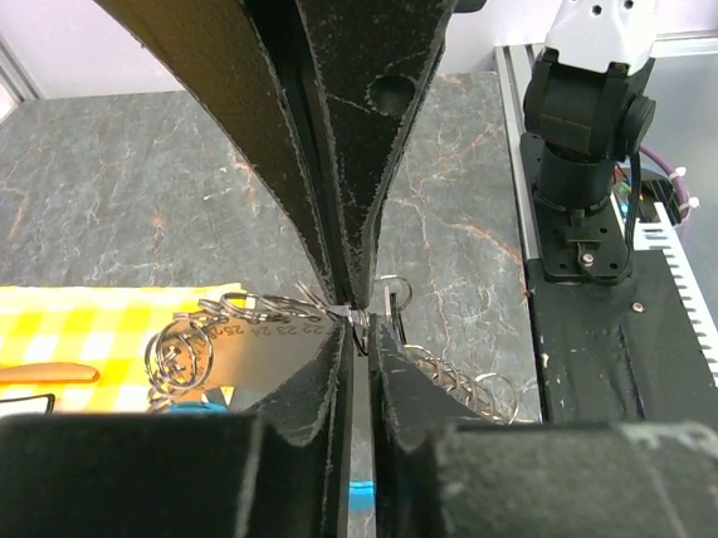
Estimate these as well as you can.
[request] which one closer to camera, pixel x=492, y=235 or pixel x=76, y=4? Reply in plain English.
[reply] Pixel x=492, y=235, by the look of it.
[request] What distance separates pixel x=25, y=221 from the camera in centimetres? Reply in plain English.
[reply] 55.2cm or so.
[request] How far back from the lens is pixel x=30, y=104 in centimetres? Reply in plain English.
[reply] Pixel x=30, y=104 sits about 73.3cm away.
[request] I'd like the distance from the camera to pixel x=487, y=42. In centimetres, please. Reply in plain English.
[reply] 65.9cm or so.
